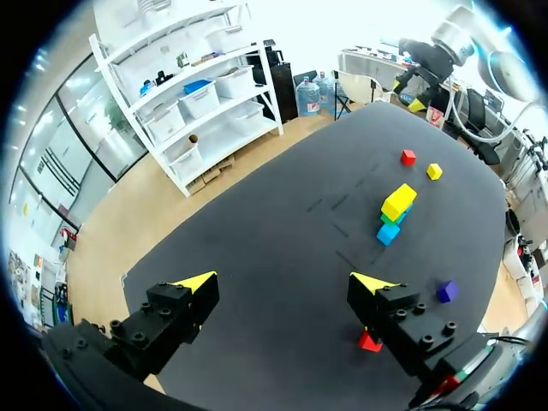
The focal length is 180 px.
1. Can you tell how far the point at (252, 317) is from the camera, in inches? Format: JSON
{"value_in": 10.4}
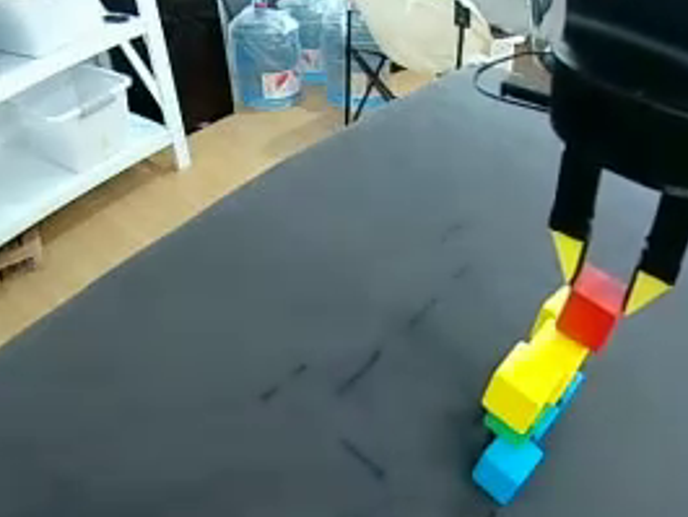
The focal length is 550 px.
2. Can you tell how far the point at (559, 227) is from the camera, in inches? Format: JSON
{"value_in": 10.7}
